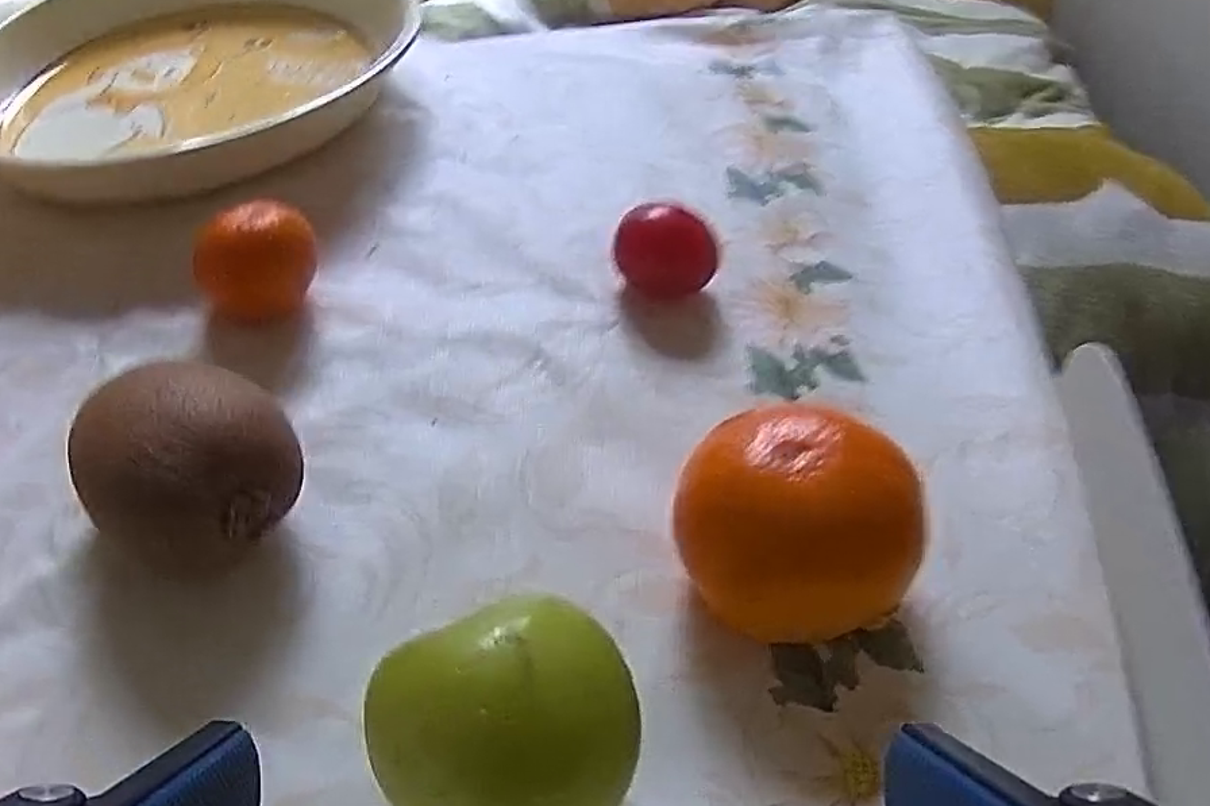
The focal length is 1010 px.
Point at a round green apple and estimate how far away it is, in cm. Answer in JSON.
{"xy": [504, 725], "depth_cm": 16.7}
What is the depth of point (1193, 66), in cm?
81.5
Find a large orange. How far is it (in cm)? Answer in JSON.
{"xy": [798, 523], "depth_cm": 20.4}
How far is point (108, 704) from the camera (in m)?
0.205
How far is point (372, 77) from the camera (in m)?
0.317
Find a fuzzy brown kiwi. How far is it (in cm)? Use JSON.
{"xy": [187, 451], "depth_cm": 20.6}
